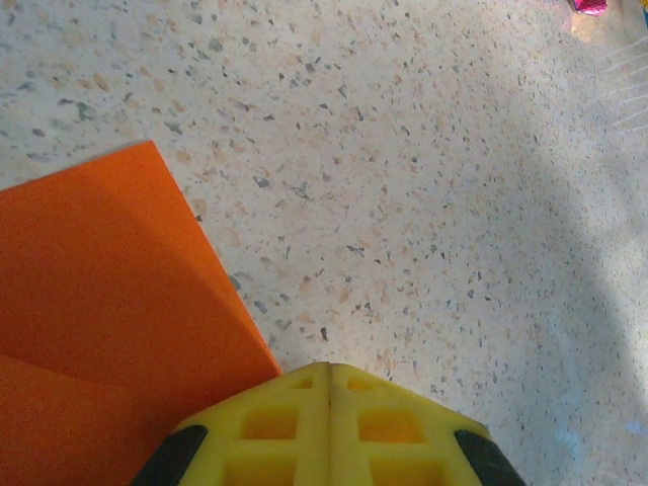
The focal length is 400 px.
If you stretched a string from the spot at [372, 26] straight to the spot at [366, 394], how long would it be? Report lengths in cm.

roughly 12cm

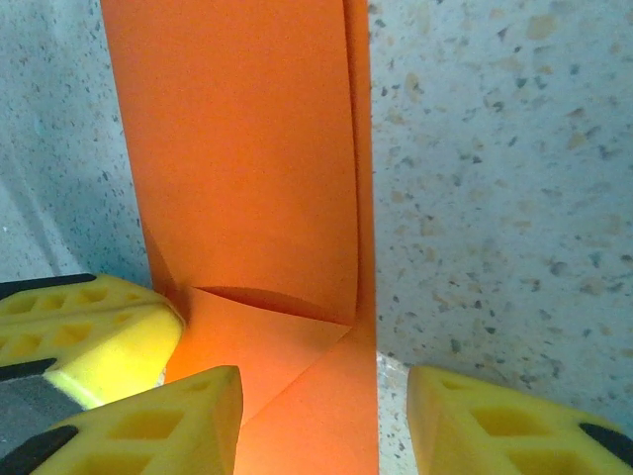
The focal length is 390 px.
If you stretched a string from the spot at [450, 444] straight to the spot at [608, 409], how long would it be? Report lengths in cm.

roughly 3cm

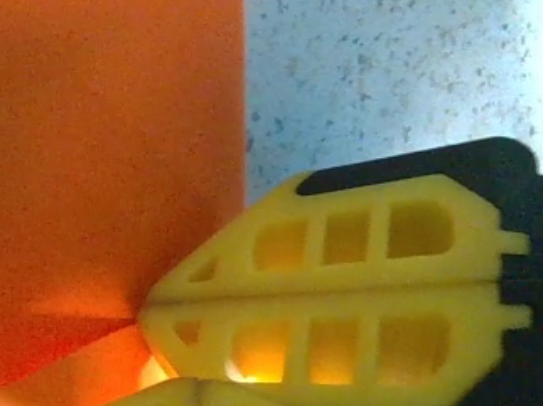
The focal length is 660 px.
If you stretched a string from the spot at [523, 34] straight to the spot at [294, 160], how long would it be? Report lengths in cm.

roughly 12cm

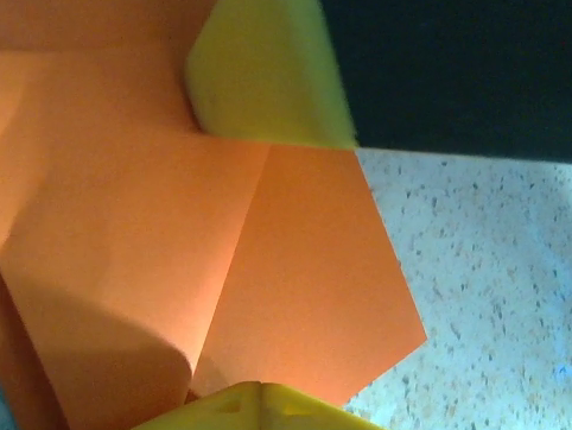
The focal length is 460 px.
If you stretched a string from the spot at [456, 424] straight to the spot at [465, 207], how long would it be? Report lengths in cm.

roughly 7cm

